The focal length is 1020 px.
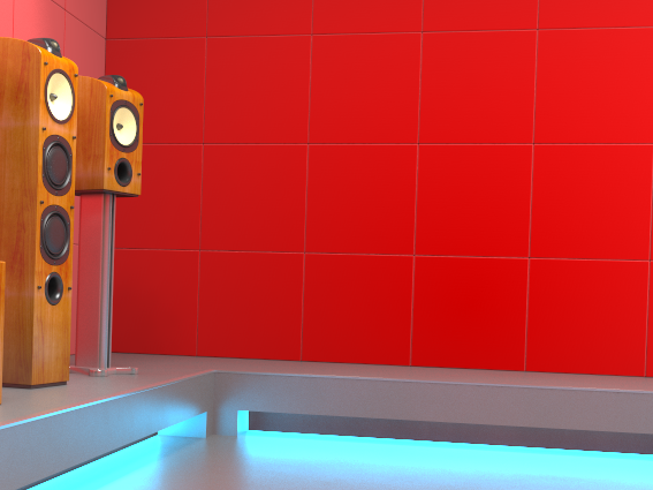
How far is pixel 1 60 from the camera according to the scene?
9.86 ft

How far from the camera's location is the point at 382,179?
15.4 feet

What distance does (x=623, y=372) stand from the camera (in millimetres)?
4492

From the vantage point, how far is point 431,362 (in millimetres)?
4606

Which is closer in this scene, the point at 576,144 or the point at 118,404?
the point at 118,404

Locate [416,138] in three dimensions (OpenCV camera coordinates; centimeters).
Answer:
(40, -47, 467)

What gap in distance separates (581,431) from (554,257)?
91 cm

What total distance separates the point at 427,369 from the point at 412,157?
3.14 feet

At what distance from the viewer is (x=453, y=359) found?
4.59 metres

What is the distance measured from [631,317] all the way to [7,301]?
274 cm

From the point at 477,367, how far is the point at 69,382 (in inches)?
80.2

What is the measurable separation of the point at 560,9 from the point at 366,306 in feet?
5.05

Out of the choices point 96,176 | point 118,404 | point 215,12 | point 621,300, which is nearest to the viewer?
point 118,404

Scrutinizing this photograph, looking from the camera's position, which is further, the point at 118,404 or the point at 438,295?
the point at 438,295

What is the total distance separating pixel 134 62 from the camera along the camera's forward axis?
192 inches

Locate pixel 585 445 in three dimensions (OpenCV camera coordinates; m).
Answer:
(0.98, 0.76, 3.92)

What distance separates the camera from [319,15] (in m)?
4.77

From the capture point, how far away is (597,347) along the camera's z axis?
14.8ft

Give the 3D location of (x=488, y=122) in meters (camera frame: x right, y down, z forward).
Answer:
(0.71, -0.54, 4.63)

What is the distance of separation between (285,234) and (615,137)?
1.50m

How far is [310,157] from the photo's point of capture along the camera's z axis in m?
4.74

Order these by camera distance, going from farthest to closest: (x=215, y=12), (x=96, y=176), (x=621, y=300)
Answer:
(x=215, y=12) → (x=621, y=300) → (x=96, y=176)
